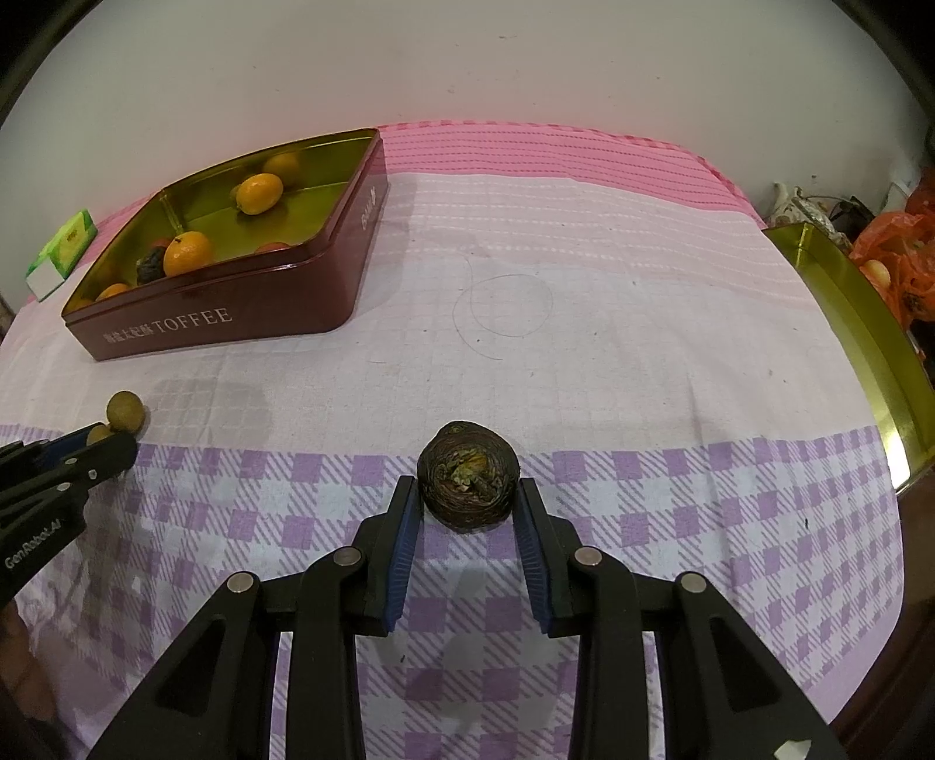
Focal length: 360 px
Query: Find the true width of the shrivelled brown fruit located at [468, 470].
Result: about 1.3 in
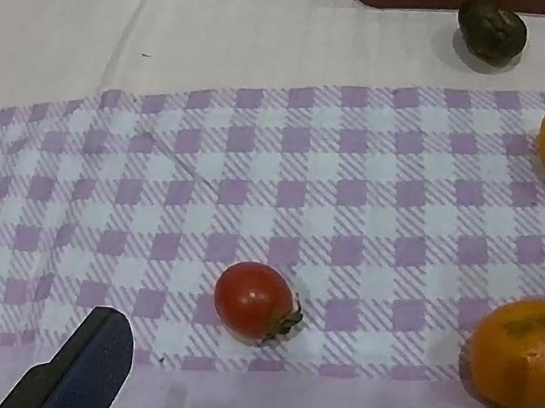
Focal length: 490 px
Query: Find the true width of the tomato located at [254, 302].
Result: about 1.0 in
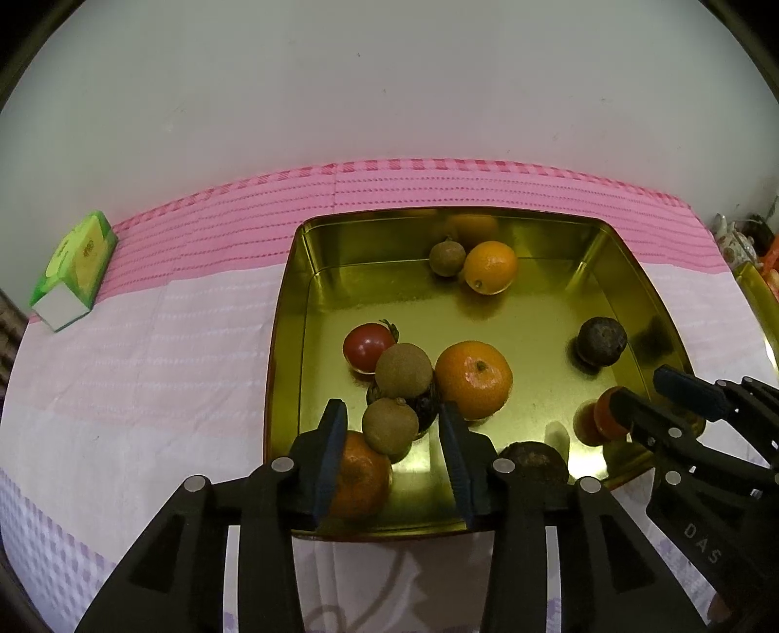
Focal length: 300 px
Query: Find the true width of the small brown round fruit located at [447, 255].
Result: about 0.9 in
